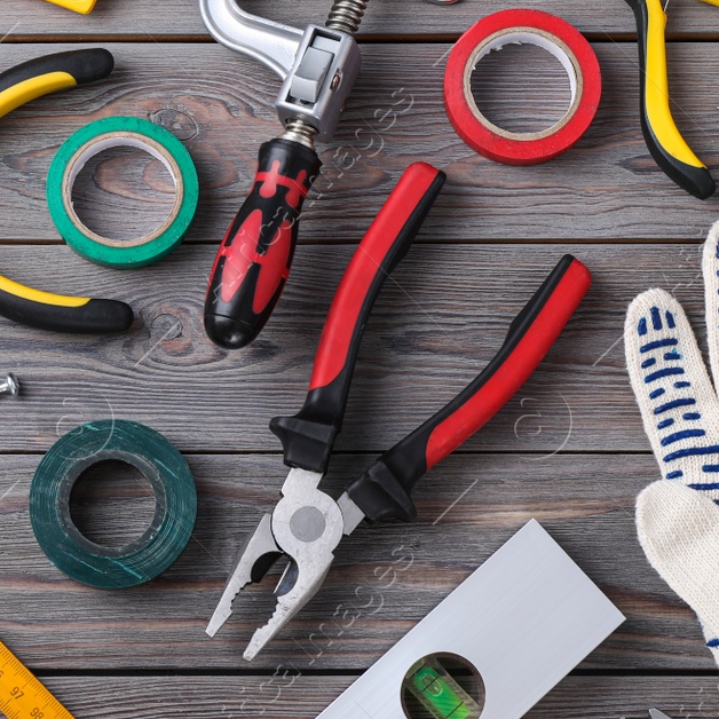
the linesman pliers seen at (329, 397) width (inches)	2.3
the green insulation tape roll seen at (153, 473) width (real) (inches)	2.5
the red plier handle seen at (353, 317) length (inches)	4.7
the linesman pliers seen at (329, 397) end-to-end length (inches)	7.4
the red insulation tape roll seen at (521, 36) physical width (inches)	2.4
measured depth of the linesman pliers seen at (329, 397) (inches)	18.7
